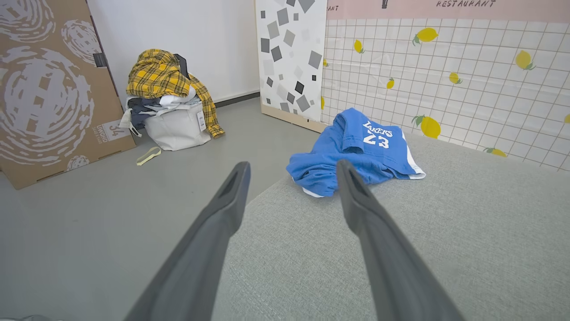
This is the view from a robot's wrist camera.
1. Next: the spot at pixel (432, 15) or the spot at pixel (138, 113), which is closer to the camera? Tell me briefly.
That's the spot at pixel (432, 15).
2. Tell me the distance from the camera to the spot at pixel (436, 192). Tell me briefly.
The depth is 31.9cm.
3. Which one's nearer, the spot at pixel (450, 136) or the spot at pixel (283, 36)? Tell me briefly.
The spot at pixel (450, 136) is nearer the lens.
4. How far is the spot at pixel (100, 168) from the spot at pixel (133, 161)? Tell me briefly.
That's roughly 15.5cm.
